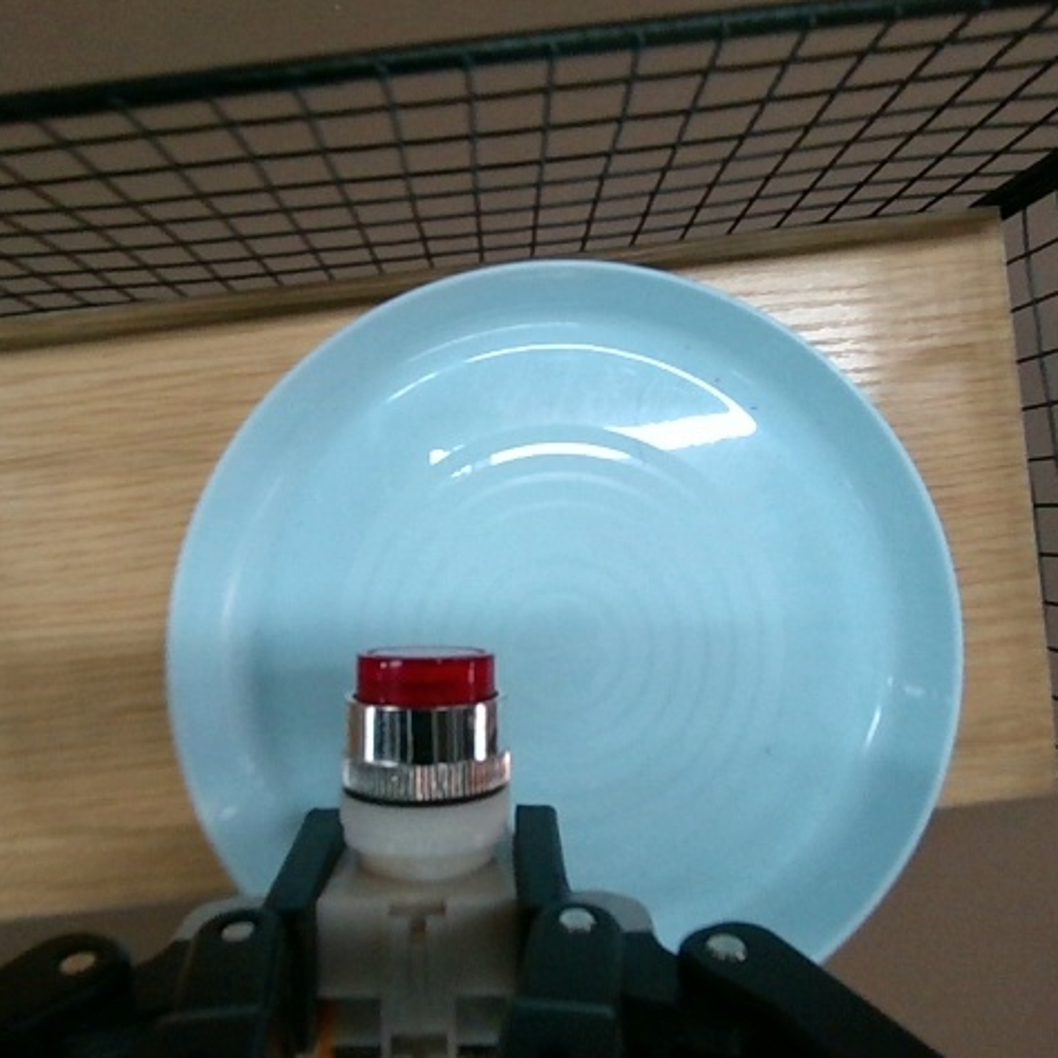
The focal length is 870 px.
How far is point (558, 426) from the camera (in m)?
0.229
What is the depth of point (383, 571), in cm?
22.9
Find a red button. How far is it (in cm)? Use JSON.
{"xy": [426, 734], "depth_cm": 13.7}
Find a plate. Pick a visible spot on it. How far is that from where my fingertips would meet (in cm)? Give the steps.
Where the fingertips would meet: at (431, 858), depth ≈ 16.4 cm
Plate: at (660, 634), depth ≈ 23.1 cm
Ahead = object depth - fingertip depth = 23.1 - 16.4 = 6.7 cm
Right of the fingertips ≈ 5.7 cm
Down from the fingertips ≈ -3.5 cm
Straight-line distance = √(ahead² + right² + down²) = √(6.7² + 5.7² + (-3.5)²) = 9.5 cm
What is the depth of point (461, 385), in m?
0.227
